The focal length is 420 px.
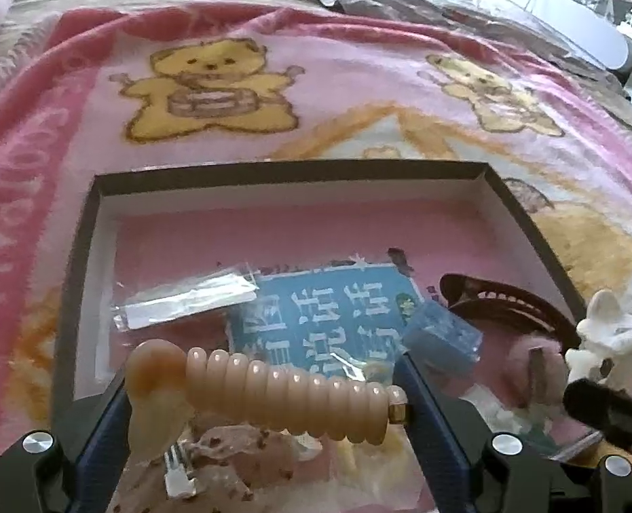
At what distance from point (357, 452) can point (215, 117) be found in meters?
0.302

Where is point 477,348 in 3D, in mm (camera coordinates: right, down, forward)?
(88, 49, 211)

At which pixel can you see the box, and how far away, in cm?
(108, 260), 23.7 cm

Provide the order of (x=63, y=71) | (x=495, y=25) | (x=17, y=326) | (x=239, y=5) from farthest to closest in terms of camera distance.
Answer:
1. (x=495, y=25)
2. (x=239, y=5)
3. (x=63, y=71)
4. (x=17, y=326)

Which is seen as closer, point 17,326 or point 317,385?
point 317,385

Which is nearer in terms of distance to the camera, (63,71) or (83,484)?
(83,484)

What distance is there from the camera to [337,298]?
0.247 meters

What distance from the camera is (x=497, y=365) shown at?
0.776ft

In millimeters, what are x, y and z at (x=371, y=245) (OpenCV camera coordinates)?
(38, -7, 284)

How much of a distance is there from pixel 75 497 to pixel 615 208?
1.748 feet

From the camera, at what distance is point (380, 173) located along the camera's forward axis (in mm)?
301

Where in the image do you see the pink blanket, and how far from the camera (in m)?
(0, 246), 0.230 m

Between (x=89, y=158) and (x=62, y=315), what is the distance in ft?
0.580

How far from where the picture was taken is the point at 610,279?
317 millimetres

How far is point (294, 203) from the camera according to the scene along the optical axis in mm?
293

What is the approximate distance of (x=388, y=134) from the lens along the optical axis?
0.386m

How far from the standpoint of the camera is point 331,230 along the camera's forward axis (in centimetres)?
28.7

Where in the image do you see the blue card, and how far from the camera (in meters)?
(326, 321), 0.236 meters

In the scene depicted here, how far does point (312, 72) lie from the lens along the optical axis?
0.446 metres

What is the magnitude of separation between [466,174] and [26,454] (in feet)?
1.092

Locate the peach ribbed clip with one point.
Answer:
[285,392]
